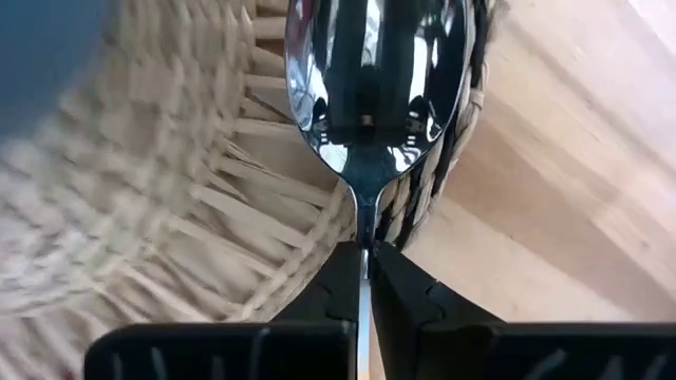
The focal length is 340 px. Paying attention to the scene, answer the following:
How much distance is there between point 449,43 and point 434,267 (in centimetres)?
7.3

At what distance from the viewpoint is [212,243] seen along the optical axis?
0.383ft

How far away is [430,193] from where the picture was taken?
0.105m

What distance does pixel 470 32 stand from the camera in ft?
0.277

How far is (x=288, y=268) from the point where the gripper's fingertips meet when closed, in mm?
29

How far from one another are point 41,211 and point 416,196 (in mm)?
125

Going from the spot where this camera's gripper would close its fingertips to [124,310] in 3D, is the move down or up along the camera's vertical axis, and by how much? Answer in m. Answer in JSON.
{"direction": "down", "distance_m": 0.026}

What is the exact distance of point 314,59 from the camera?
3.35 inches

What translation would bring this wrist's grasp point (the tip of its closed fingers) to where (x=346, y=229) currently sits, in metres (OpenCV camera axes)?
(-0.007, -0.006, 0.002)

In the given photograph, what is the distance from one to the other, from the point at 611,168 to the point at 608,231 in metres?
0.022

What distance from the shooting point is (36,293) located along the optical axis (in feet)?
0.414

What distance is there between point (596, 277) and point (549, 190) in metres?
0.038

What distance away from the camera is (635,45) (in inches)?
3.73

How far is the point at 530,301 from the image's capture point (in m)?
0.122

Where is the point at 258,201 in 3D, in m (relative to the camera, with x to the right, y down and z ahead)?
(-0.025, 0.003, 0.110)

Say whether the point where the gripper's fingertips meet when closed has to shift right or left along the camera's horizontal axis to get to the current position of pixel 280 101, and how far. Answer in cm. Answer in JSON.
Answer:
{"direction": "left", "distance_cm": 2.7}

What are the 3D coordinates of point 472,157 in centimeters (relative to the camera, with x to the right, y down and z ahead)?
(4.2, -1.1, 10.6)

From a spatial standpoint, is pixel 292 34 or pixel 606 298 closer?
pixel 292 34

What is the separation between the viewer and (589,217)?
11.1cm

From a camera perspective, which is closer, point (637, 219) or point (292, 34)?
point (292, 34)

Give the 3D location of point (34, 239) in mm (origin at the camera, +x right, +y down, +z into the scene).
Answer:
(-105, 16, 118)

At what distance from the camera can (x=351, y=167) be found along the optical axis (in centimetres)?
9.3

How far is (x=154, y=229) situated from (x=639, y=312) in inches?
6.82
